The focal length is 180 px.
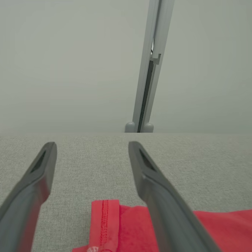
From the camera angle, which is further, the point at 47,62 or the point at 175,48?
the point at 175,48

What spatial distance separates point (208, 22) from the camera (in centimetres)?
63.3

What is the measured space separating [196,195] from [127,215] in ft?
0.419

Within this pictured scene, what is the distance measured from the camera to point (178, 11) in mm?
602

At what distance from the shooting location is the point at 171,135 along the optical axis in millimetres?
453

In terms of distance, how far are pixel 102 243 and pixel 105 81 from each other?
58.4 centimetres

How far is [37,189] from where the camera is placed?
6.8cm

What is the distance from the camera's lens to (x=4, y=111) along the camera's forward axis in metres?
0.643

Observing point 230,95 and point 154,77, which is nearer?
point 154,77

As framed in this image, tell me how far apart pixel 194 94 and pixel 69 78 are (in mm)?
478

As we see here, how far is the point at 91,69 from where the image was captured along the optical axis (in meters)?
0.639

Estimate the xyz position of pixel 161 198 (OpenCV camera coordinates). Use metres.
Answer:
(0.014, 0.029, 0.072)

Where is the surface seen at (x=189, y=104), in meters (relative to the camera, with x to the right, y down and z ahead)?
(0.247, -0.085, 0.765)

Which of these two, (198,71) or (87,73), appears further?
(198,71)

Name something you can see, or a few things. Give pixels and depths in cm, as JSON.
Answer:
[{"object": "metal post", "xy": [147, 85], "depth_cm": 72.1}]

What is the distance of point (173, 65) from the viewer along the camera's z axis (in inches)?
26.77

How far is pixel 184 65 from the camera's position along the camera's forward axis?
68.7cm

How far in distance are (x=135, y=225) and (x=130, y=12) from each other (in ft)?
2.003
